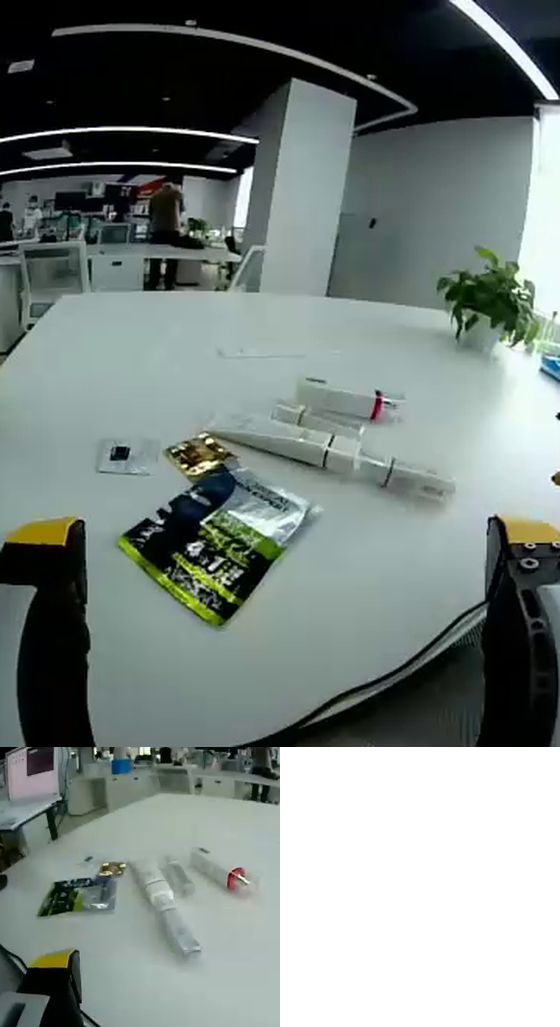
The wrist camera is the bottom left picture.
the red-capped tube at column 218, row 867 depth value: 0.367 metres
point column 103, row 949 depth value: 0.289 metres
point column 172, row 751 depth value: 4.400 metres
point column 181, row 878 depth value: 0.364 metres
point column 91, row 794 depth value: 3.548 metres
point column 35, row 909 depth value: 0.379 metres
